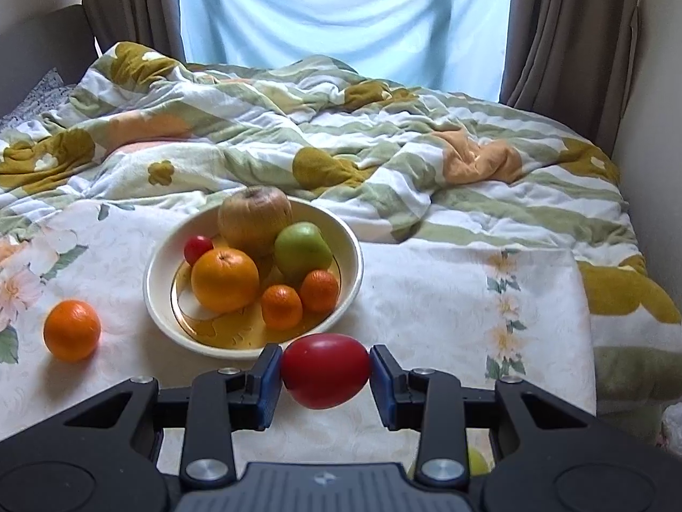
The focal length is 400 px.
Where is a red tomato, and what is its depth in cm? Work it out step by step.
Location: (326, 370)
Endpoints: (325, 333), (325, 408)
Size in pixels = 408 − 333 = 75 px
True size ≈ 2.5 cm
Distance = focal length × true size / size in pixels = 400 × 2.5 / 75 = 13.3 cm
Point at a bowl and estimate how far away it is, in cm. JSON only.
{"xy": [239, 329], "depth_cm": 32.7}
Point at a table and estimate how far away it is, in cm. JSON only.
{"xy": [452, 304], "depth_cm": 34.9}
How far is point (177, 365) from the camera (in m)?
0.306
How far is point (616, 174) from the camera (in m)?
0.862
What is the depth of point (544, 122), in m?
1.038
